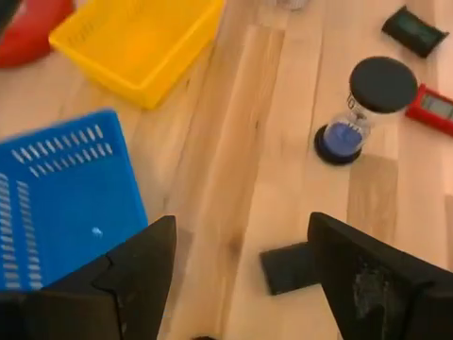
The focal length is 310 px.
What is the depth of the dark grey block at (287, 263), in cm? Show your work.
Real span ~ 3.4 cm
Edges: (283, 247), (294, 290)
Apparent span = sqrt((294 - 283)**2 + (290 - 247)**2) = 44 px
Depth = focal length * real span / apparent span = 310 * 3.4 / 44 = 24.0 cm
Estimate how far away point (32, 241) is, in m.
0.263
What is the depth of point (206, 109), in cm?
32.5
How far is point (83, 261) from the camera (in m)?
0.264
